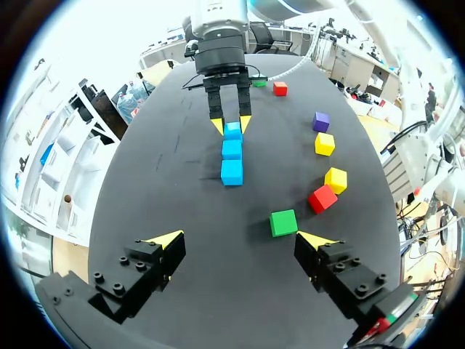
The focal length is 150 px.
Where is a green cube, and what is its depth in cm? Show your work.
Pixel: (282, 222)
Opposite edges: (280, 210), (285, 235)
Size in pixels = sqrt((285 - 280)^2 + (235 - 210)^2) = 25 px
Actual size ≈ 3.3 cm
Distance from the camera = focal length * actual size / size in pixels = 150 * 3.3 / 25 = 19.8 cm
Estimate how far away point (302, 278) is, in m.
0.169
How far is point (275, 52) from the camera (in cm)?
139.1
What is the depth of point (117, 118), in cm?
134.5
